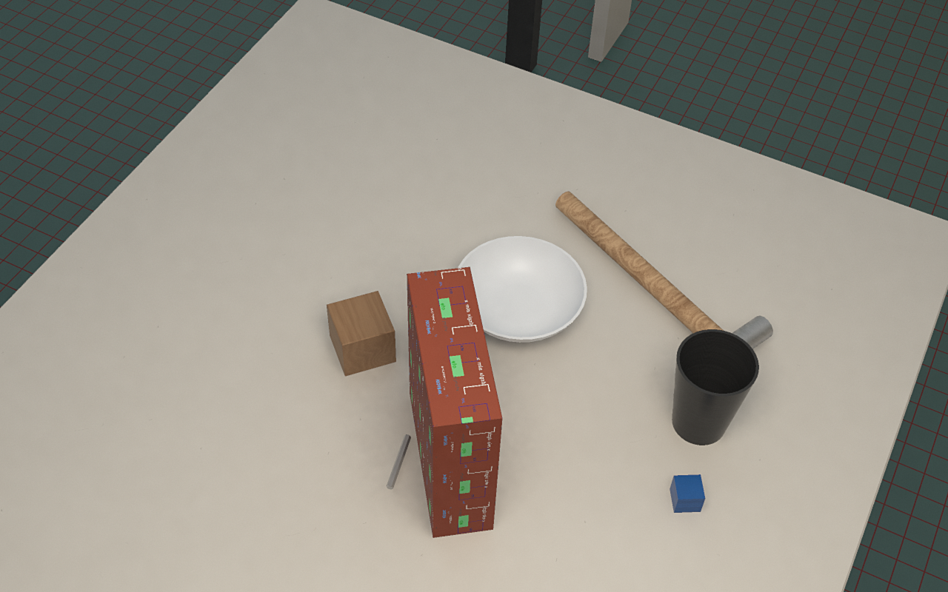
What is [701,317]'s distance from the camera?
4.426 feet

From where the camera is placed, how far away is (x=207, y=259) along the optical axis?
55.69 inches

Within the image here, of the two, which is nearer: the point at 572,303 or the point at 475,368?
the point at 475,368

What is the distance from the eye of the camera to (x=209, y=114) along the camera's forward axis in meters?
1.564

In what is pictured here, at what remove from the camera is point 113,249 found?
1420mm

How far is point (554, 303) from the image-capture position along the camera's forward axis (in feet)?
4.534

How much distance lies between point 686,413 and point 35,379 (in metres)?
0.682

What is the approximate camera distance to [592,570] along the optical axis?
1185mm

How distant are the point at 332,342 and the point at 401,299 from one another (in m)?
0.098

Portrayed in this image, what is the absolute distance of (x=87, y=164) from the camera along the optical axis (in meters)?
2.642

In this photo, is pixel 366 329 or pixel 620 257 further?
pixel 620 257

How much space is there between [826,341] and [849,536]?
24.1 cm

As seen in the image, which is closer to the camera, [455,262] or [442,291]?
[442,291]

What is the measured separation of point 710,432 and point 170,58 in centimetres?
199.1

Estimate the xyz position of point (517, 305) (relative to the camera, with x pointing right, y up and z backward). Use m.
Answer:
(0.048, -0.011, -1.379)

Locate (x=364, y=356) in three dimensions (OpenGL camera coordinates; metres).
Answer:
(-0.115, -0.064, -1.302)

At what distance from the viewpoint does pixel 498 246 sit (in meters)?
1.399
